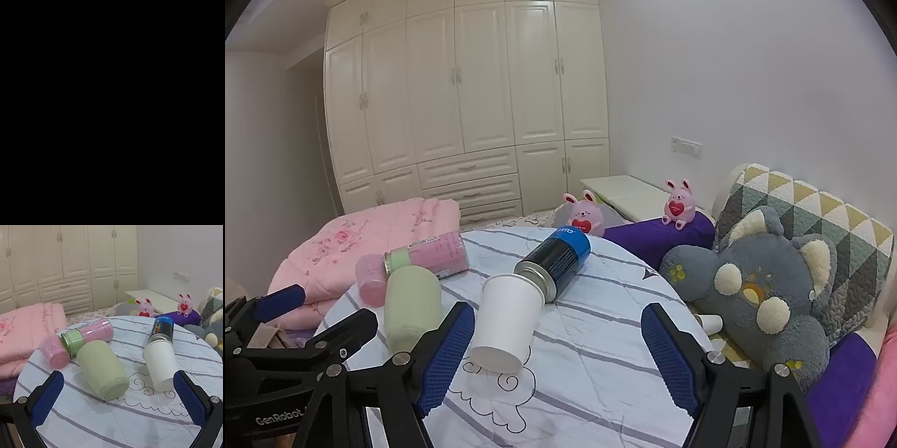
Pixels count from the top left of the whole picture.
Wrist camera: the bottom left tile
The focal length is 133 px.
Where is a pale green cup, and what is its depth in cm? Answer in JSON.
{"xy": [102, 369], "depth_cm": 21.8}
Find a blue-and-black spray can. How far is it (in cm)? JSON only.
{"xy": [161, 330], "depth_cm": 32.1}
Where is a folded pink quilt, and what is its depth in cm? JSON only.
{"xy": [7, 340], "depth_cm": 66.6}
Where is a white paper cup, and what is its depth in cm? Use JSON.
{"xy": [160, 365], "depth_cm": 23.2}
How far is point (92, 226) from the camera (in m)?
1.408
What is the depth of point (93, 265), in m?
1.728
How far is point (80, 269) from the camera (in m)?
1.689
